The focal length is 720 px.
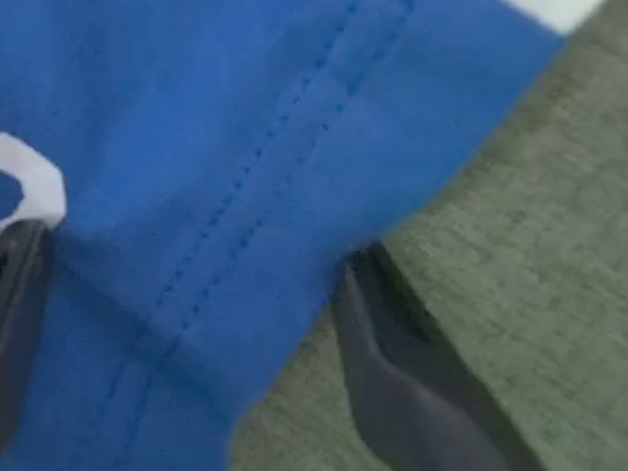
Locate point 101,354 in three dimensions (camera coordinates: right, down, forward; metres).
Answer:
(-0.031, 0.017, 0.104)

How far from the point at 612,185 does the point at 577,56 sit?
18mm

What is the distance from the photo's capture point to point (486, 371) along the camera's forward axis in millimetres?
109

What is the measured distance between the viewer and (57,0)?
0.09 metres

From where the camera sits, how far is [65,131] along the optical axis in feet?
0.32

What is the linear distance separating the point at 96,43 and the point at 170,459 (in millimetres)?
61

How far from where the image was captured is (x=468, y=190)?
10.1 cm

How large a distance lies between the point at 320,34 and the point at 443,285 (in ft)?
0.12

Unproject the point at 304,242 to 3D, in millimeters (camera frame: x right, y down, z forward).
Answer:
(-2, 1, 100)

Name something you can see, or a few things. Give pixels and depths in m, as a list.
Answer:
- hem (367, 65): 0.094 m

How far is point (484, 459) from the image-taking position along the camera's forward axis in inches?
2.89

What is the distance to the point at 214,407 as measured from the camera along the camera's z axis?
108mm

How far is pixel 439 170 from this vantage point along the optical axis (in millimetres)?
99

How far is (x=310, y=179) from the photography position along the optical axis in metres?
0.10

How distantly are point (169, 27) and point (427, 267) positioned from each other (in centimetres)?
4.8
